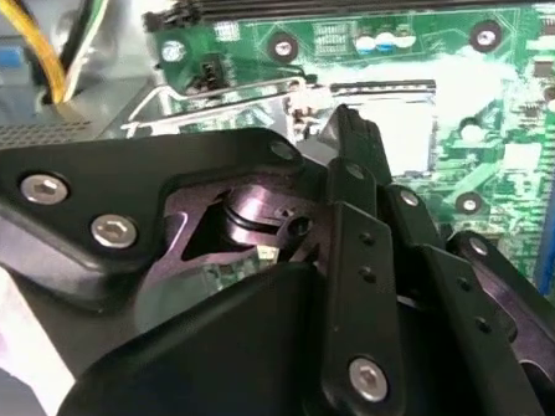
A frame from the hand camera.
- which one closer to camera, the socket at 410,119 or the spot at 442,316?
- The spot at 442,316 is closest.
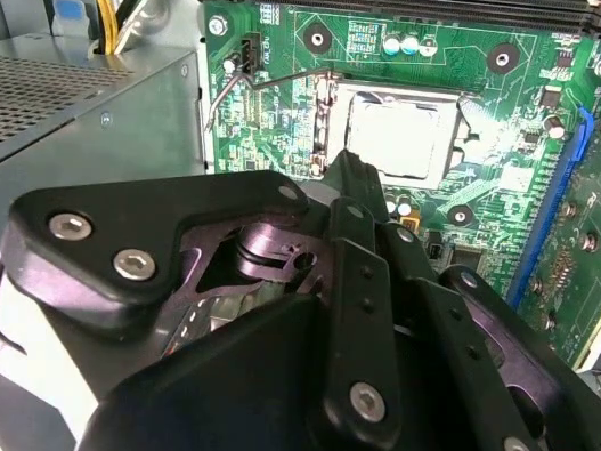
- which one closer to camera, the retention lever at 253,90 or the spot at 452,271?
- The spot at 452,271 is closest.
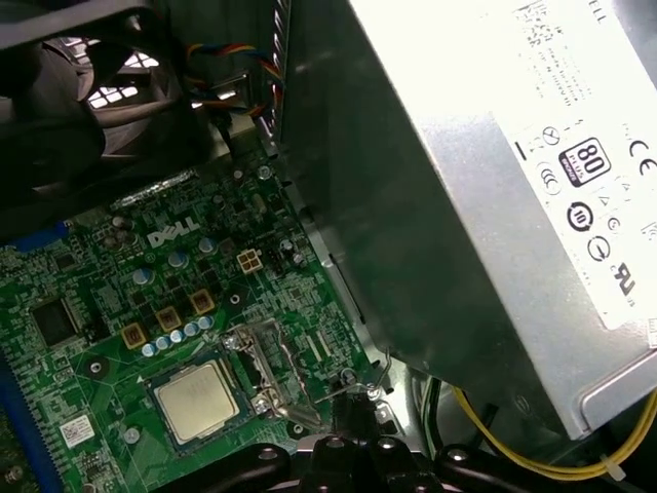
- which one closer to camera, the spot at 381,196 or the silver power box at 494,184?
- The silver power box at 494,184 is closest.
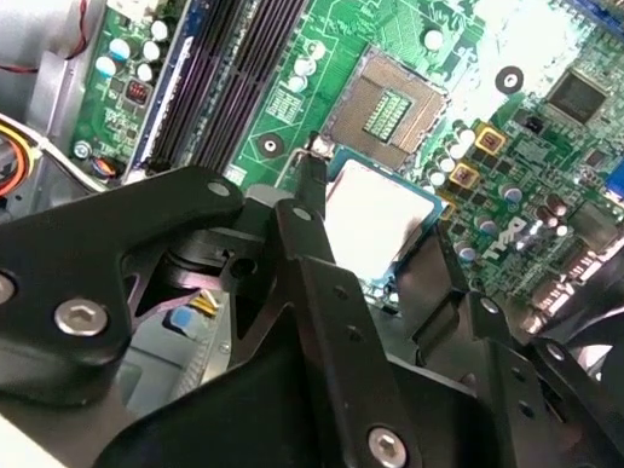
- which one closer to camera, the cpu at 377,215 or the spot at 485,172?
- The cpu at 377,215 is closest.
